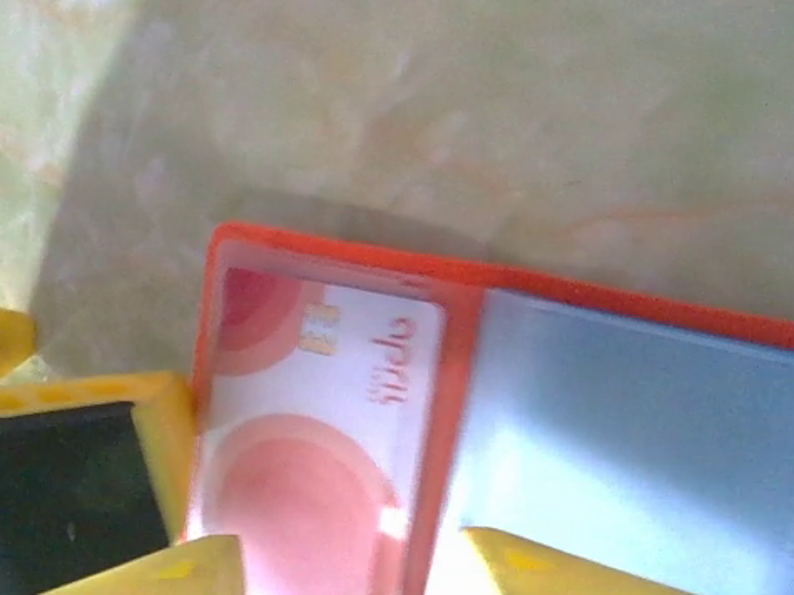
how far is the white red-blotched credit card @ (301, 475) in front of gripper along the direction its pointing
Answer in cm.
5
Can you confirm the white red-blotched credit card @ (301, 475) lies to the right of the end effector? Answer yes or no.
No
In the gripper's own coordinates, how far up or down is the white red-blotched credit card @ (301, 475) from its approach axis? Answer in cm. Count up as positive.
-3
